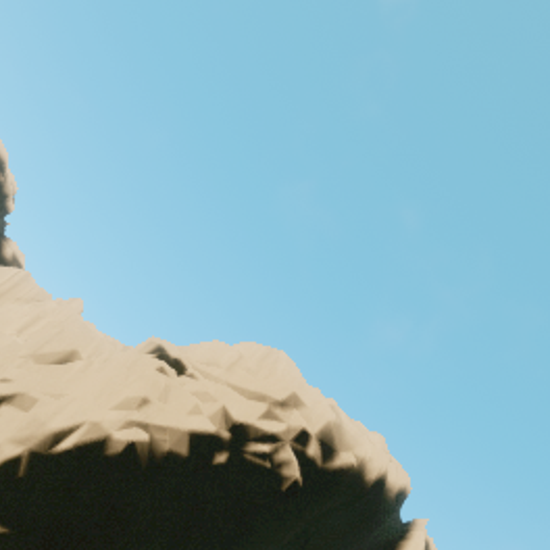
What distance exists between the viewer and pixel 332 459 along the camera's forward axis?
803 inches

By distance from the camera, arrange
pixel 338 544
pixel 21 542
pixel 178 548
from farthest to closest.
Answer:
pixel 338 544 → pixel 178 548 → pixel 21 542

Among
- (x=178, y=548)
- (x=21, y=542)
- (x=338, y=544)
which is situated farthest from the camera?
(x=338, y=544)

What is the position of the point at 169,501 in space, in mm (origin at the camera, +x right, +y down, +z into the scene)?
(-2826, 5921, 17050)

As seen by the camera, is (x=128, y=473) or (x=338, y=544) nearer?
(x=128, y=473)

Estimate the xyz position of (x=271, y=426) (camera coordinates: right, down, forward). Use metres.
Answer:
(-0.20, 4.45, 19.47)

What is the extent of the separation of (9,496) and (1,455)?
3.28 feet

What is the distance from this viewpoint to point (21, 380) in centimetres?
1732

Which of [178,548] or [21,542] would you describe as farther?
[178,548]

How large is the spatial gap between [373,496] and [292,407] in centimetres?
445

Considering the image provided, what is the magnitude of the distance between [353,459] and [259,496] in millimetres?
3429

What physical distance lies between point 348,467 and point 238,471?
3816 millimetres

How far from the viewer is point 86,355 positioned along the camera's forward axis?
20.4 m

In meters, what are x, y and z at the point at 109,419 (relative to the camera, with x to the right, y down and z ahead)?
(-4.15, 3.59, 16.00)

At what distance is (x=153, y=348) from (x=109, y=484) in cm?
534

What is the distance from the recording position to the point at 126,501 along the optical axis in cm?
1580

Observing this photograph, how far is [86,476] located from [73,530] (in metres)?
1.25

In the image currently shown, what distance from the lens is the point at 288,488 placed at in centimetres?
1900

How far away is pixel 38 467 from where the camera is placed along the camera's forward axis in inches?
606

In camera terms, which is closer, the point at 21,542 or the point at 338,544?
the point at 21,542

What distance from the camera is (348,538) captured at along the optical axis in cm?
2220

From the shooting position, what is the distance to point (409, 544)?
74.6 ft

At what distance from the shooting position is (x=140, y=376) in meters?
18.4
